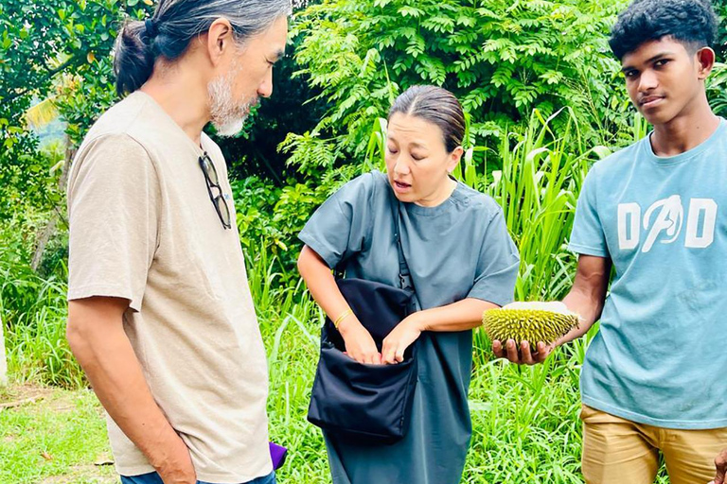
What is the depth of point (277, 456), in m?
1.901
